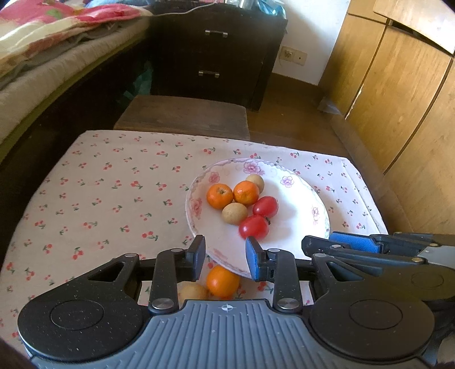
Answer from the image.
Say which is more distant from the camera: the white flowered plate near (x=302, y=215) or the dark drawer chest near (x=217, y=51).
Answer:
the dark drawer chest
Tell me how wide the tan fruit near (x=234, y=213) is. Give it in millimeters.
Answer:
about 29mm
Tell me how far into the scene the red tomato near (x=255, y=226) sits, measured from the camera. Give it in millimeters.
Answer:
about 241mm
